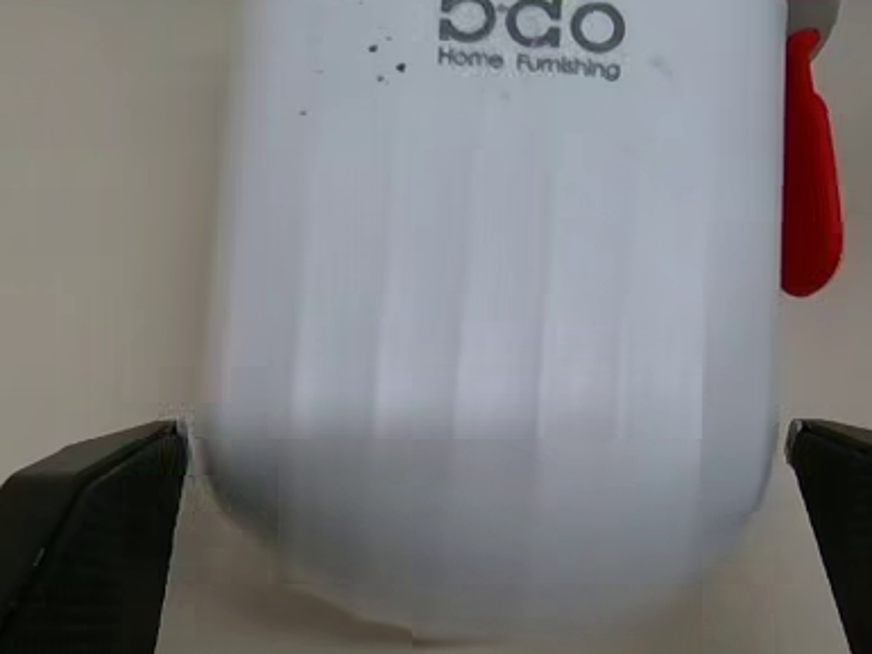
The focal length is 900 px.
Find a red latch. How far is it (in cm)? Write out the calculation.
Pixel: (809, 166)
Endpoints: (813, 30), (813, 295)
Apparent span = 295 - 30 = 265 px
True span ~ 3.1 cm
Distance = focal length * true span / apparent span = 900 * 3.1 / 265 = 10.5 cm
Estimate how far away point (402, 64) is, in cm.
9.0
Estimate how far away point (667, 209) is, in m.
0.09
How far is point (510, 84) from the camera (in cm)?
9.0
